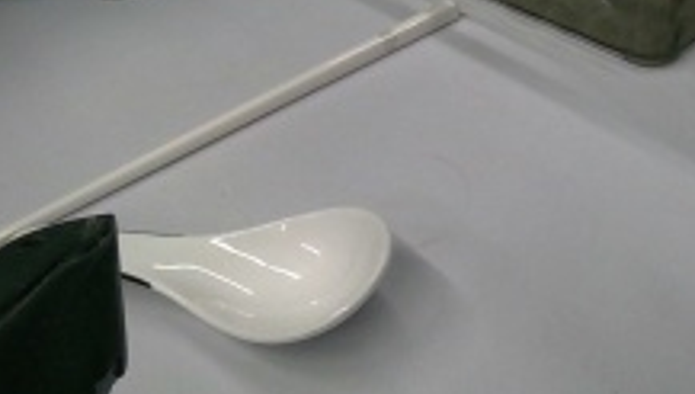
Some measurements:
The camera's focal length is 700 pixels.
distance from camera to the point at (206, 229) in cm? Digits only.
22
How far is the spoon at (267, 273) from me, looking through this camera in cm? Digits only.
18
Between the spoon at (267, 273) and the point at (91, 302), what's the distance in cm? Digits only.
11
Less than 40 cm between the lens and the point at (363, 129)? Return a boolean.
True
